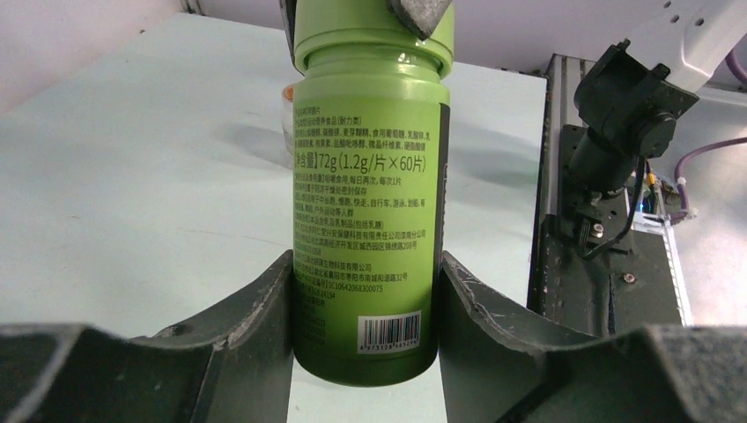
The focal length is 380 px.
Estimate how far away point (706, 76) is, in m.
0.310
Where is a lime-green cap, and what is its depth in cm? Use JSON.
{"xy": [336, 22], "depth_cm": 9.9}
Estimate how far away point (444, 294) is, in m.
0.115
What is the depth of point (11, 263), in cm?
36.1
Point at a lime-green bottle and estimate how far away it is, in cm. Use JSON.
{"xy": [372, 94], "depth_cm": 9.9}
